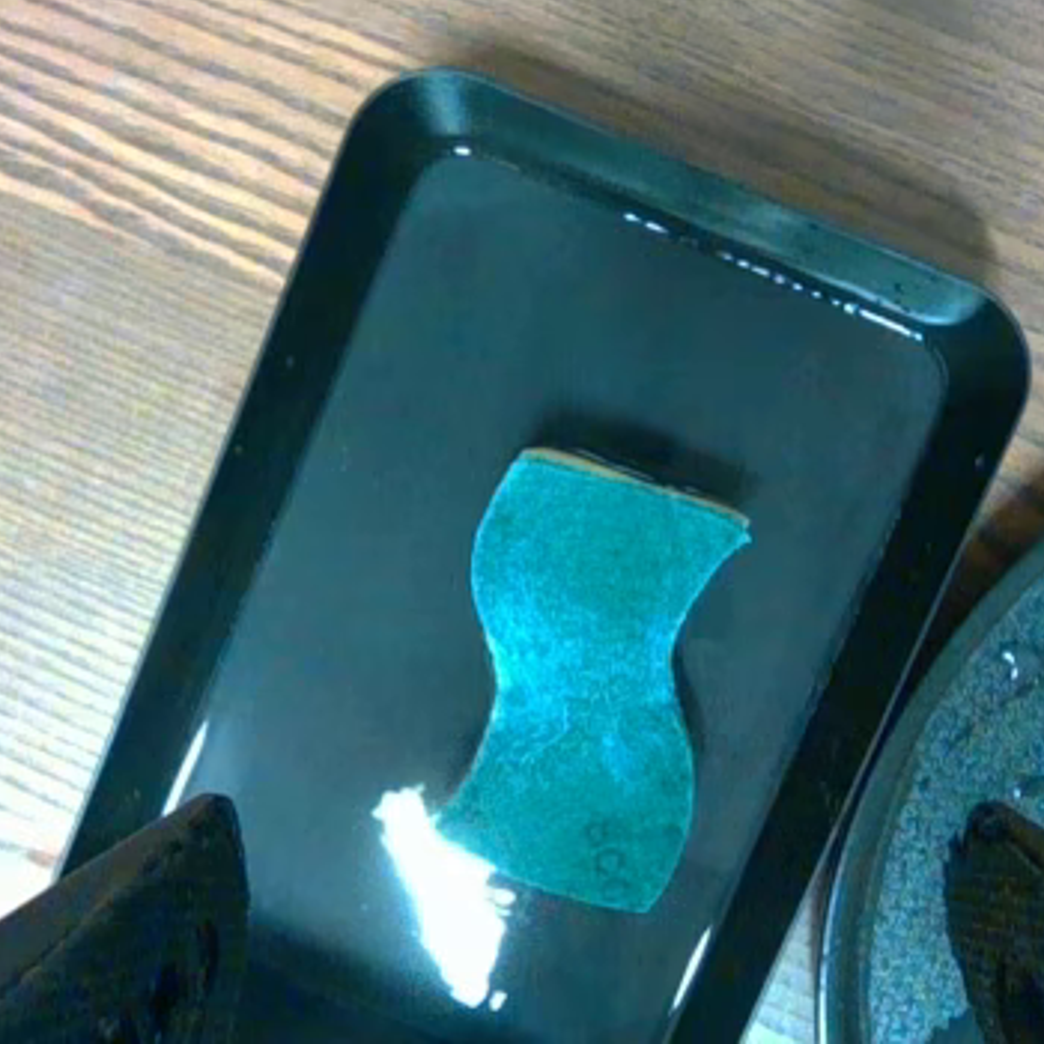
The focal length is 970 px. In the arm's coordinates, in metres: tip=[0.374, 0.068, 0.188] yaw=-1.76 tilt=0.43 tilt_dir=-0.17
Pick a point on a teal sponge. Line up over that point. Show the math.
Teal sponge: pixel (583, 687)
Going straight down, the gripper lands at: (597, 618)
Error right in the picture ≈ -0.003 m
Error up in the picture ≈ -0.019 m
Picture right, in the arm's axes = (cos(yaw), sin(yaw)) = (cos(-1.76), sin(-1.76)) = (-0.188, -0.982)
Picture up, in the arm's axes = (-sin(yaw), cos(yaw)) = (0.982, -0.188)
Move = error right × picture right + error up × picture up = -0.003 × (-0.188, -0.982) + (-0.019) × (0.982, -0.188) = (-0.018, 0.007) m
Goal = tip + move = (0.374, 0.068) + (-0.018, 0.007) = (0.356, 0.075) m
Distance to move = √((-0.018)² + 0.007²) = 0.019 m
Lined up before moving (within 0.02 m)? 0.019 < 0.02, so yes
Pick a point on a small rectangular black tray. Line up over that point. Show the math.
Small rectangular black tray: pixel (323, 508)
Going straight down, the gripper lands at: (597, 618)
Error right in the picture ≈ -0.084 m
Error up in the picture ≈ 0.029 m
Picture right, in the arm's axes = (cos(yaw), sin(yaw)) = (cos(-1.76), sin(-1.76)) = (-0.188, -0.982)
Picture up, in the arm's axes = (-sin(yaw), cos(yaw)) = (0.982, -0.188)
Move = error right × picture right + error up × picture up = -0.084 × (-0.188, -0.982) + 0.029 × (0.982, -0.188) = (0.044, 0.077) m
Goal = tip + move = (0.374, 0.068) + (0.044, 0.077) = (0.418, 0.145) m
Distance to move = √(0.044² + 0.077²) = 0.089 m
Lined up before moving (within 0.02 m)? 0.089 ≥ 0.02, so no
